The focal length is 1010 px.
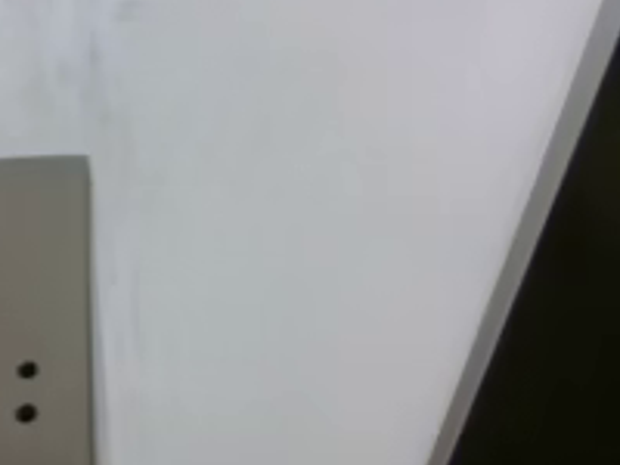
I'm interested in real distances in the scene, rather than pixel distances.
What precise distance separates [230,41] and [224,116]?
0.046 m

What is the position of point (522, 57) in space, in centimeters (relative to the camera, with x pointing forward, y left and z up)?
(44.8, -8.9, 7.5)

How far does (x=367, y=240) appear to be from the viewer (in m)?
0.553

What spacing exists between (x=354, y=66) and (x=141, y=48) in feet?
0.315

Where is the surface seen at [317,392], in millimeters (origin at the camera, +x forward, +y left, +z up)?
(681, -3, -105)

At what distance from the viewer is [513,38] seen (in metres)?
0.440

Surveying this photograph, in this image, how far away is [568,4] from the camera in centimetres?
42.5

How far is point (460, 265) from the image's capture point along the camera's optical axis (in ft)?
1.855

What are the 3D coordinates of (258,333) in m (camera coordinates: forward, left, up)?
(0.628, 0.033, -0.062)

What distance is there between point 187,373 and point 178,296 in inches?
3.57

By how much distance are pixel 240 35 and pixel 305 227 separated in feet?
0.444

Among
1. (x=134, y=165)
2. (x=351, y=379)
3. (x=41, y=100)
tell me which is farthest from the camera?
(x=351, y=379)

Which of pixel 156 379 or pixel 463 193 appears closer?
pixel 463 193

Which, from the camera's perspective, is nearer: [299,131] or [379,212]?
[299,131]

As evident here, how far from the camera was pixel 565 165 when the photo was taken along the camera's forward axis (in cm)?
50.2

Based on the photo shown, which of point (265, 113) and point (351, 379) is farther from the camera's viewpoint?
point (351, 379)

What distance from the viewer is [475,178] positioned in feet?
1.667

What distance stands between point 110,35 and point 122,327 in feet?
0.792

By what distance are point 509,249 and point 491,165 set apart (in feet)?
0.217

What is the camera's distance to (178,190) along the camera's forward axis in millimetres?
527

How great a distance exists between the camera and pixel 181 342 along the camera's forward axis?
64.3 centimetres

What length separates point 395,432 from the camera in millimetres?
715

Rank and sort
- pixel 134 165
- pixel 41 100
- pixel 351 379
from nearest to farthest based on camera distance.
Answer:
pixel 41 100, pixel 134 165, pixel 351 379
